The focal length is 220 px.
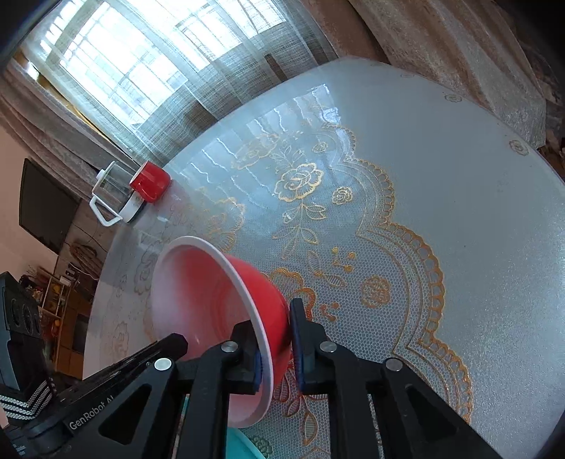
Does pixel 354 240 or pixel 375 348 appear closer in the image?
pixel 375 348

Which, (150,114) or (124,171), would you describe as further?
(150,114)

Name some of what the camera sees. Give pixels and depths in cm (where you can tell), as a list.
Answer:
- bowl wall (226, 311): 14.7 cm
- teal plate (244, 447)
- lace-patterned round table (441, 198)

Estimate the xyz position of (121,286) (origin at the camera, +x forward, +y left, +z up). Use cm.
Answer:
(36.5, 32.9, -8.4)

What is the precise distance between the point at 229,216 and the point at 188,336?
0.152 m

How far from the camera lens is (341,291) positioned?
14.1 cm

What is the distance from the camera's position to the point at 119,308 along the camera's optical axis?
32.6 cm

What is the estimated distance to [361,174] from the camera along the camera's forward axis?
0.182 meters

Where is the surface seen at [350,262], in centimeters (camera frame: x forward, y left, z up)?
(14.8, -5.2, -1.2)

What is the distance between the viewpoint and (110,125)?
2.228ft

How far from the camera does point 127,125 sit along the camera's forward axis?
0.719m

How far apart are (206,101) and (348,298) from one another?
91.9cm

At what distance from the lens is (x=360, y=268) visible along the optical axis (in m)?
0.142

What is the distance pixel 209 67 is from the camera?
59.0 centimetres

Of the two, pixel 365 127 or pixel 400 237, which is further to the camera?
pixel 365 127

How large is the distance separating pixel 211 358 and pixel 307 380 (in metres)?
0.036

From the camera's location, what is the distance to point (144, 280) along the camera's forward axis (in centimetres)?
30.9

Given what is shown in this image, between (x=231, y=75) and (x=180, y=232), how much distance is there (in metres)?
0.700
